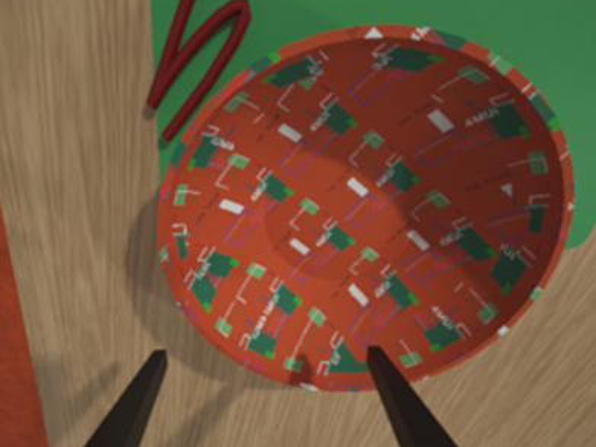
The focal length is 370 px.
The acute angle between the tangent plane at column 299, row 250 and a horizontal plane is 0°.
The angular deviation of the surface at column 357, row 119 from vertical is 54°.
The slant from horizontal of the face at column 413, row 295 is 39°.
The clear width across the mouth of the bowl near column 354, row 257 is 188 mm.
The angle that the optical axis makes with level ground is 65°.
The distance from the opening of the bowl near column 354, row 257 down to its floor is 50 mm.
